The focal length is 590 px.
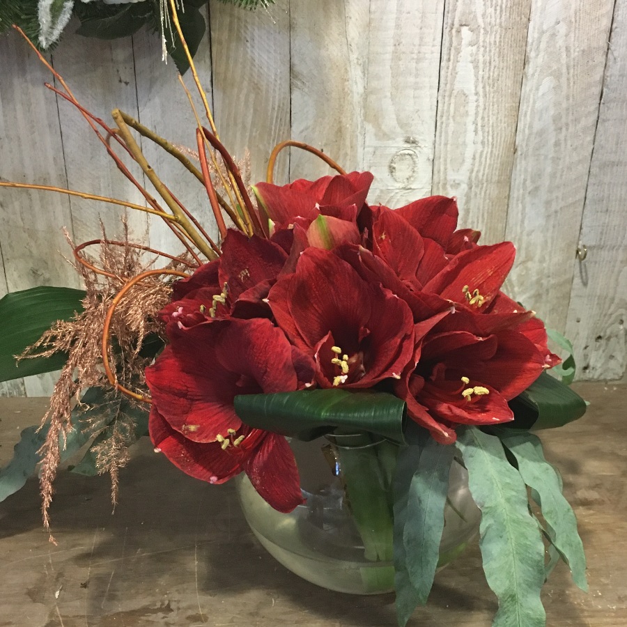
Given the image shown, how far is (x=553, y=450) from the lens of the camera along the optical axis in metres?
0.92

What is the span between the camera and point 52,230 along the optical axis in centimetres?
99

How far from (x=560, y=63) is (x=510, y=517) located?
0.74 m

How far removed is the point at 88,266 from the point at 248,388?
0.73 feet

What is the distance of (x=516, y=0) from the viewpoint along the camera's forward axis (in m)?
0.88

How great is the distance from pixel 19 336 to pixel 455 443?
18.6 inches

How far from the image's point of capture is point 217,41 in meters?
0.89

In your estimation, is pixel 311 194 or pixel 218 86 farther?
pixel 218 86

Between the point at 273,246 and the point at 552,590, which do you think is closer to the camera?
the point at 273,246

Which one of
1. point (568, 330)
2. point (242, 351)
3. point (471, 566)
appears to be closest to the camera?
point (242, 351)

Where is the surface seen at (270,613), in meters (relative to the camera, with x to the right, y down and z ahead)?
(-0.05, 0.33, 0.65)

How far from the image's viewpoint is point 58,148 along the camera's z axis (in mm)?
938

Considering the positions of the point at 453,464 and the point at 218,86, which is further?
the point at 218,86

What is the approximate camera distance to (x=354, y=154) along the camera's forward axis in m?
0.97

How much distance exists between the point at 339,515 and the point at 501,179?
65 centimetres

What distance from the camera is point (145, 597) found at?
0.66 meters

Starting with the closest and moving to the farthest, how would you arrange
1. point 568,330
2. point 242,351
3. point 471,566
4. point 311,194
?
point 242,351 → point 311,194 → point 471,566 → point 568,330

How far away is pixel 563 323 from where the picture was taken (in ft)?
3.64

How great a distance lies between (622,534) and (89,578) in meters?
0.66

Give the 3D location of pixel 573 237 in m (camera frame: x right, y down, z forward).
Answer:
(0.46, -0.14, 1.04)

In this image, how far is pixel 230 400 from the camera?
0.52m

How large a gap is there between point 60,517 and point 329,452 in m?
0.43

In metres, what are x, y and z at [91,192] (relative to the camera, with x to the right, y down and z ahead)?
(-0.37, -0.20, 0.97)
